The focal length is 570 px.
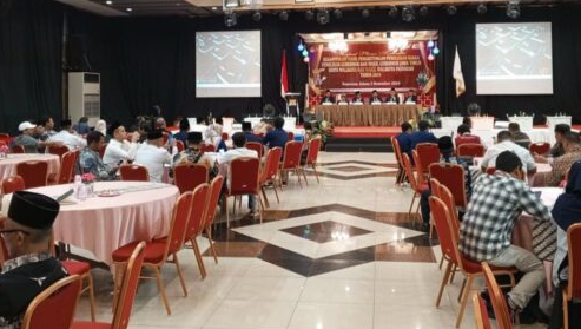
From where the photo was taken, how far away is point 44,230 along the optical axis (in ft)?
7.17

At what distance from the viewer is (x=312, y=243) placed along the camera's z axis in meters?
6.24

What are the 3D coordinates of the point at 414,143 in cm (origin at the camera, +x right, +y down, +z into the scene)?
(200, -34, 911)

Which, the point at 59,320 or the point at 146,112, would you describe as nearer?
the point at 59,320

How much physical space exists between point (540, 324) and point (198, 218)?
2.65 m

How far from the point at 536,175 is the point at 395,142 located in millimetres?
3314

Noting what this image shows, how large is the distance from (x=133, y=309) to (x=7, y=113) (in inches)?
433

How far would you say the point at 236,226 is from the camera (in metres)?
7.06

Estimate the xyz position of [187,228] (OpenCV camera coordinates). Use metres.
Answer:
(-0.79, 0.49, 4.42)

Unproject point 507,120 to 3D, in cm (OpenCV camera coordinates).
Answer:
(646, -130, 1676)

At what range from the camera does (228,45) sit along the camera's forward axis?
18529 mm

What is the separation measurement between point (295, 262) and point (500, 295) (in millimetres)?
3540

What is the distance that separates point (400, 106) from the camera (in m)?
17.5

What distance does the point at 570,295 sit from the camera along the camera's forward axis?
3281 mm

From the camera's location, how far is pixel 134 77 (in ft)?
62.2

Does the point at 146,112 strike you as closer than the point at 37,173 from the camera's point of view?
No

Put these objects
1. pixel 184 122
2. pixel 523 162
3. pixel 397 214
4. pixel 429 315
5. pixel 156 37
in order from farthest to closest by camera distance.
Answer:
1. pixel 156 37
2. pixel 184 122
3. pixel 397 214
4. pixel 523 162
5. pixel 429 315

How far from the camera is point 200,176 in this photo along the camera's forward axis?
20.4 feet

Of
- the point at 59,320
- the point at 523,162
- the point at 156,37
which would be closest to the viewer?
the point at 59,320

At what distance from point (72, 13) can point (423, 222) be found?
1346 cm

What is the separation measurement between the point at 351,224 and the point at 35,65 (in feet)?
36.2

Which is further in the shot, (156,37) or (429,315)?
(156,37)

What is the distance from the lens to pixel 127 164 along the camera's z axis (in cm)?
640
